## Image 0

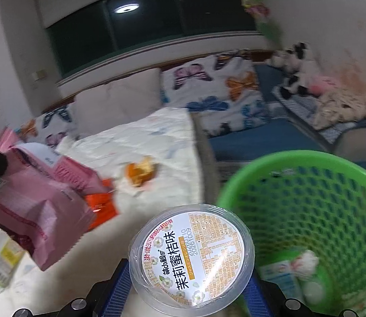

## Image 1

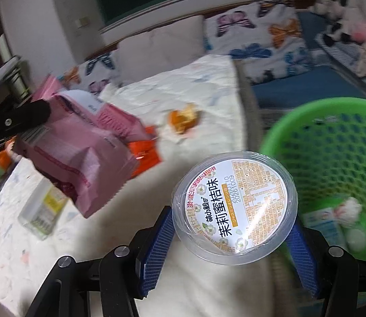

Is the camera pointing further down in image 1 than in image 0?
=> yes
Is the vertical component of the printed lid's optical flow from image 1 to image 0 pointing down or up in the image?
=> down
